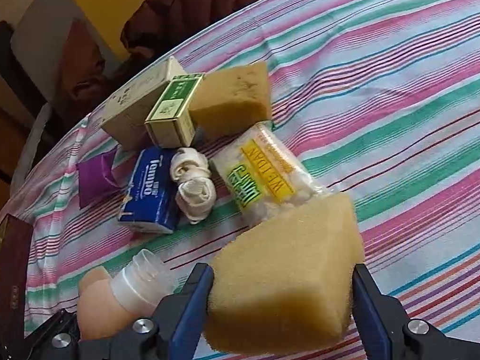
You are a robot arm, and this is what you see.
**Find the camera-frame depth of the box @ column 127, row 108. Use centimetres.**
25.2 cm

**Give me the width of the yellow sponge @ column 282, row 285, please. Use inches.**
2.2 in

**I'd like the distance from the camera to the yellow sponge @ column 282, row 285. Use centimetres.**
9.0 cm

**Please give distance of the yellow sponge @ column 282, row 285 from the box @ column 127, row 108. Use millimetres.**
249 mm

